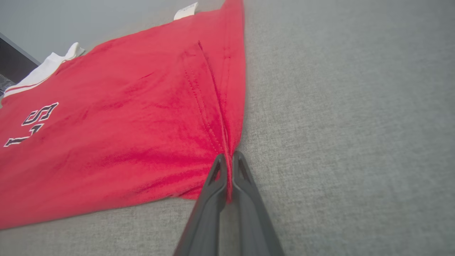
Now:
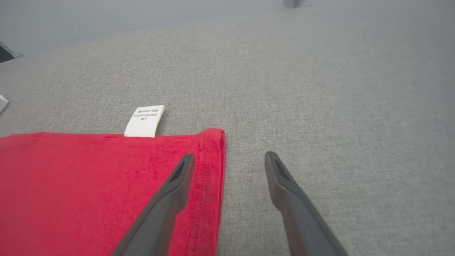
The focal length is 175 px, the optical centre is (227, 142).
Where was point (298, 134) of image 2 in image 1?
[312, 20]
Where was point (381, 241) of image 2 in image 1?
[409, 65]
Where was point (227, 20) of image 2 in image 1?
out of view
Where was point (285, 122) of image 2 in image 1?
[299, 16]
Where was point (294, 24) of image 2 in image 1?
out of view
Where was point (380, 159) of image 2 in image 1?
[393, 16]
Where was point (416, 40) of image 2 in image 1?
out of view
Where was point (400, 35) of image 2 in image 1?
out of view
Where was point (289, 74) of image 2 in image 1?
out of view
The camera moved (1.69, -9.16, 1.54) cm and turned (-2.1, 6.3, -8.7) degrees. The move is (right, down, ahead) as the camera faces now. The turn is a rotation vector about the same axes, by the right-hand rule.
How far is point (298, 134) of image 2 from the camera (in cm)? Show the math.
Match in image 1: (312, 20)
Lens distortion: small
Corrected for the turn = (312, 20) rotated by (2.1, -6.3, 8.7) degrees = (308, 29)
Shift in y = 29 - 134 = -105 px
Pixels from centre = 29 - 142 = -113 px
Depth = (focal length * move down - pixels from centre * move ahead) / shift = (175 * (-9.16) - (-113) * 1.54) / (-105) = (-1603 - (-174.02)) / (-105) = -1428.98 / (-105) = 13.6 cm
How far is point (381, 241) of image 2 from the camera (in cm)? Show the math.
Match in image 1: (409, 65)
Lens distortion: too large to triangulate
Estimated depth: about 9.7 cm
